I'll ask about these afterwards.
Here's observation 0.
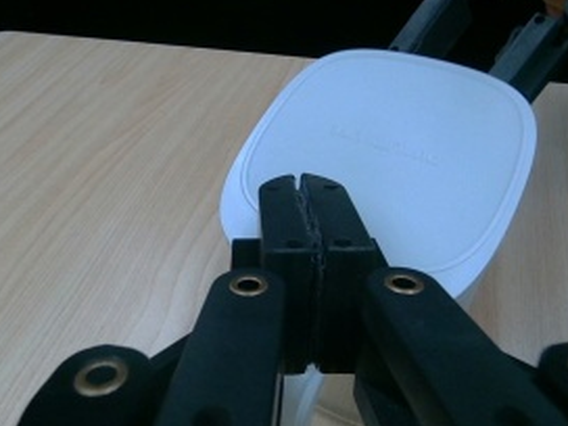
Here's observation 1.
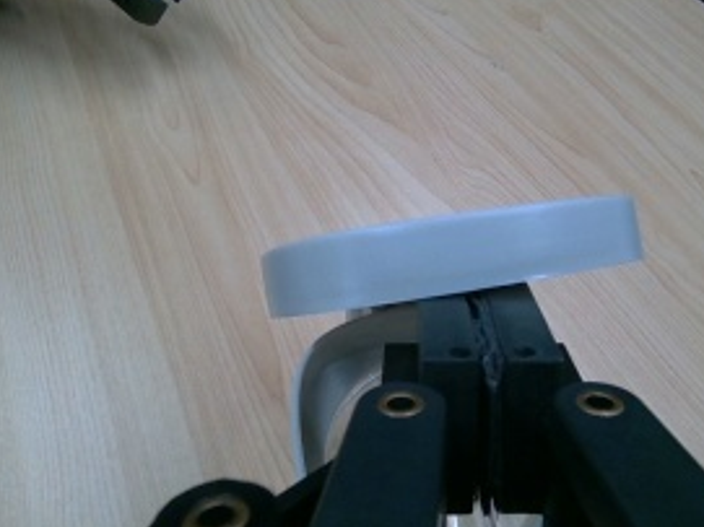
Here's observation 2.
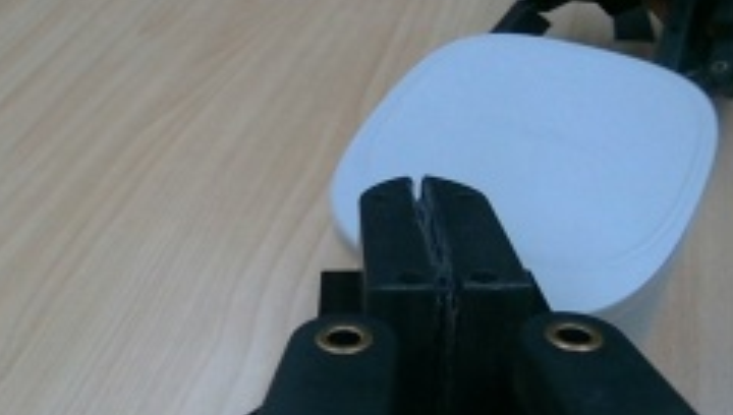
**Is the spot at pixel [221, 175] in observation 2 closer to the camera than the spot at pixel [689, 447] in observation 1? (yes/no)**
No

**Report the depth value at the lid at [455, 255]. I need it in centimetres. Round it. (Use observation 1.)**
Roughly 9 centimeters

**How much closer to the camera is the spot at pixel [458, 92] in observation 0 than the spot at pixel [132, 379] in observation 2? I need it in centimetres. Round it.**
11 centimeters

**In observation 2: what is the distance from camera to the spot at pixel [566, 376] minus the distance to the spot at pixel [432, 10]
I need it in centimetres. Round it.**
Roughly -35 centimeters

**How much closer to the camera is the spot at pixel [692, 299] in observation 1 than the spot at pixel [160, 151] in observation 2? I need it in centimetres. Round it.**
6 centimeters

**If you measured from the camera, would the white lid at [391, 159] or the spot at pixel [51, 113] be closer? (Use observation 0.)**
The white lid at [391, 159]

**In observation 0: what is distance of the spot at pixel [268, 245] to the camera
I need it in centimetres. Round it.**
Roughly 9 centimeters

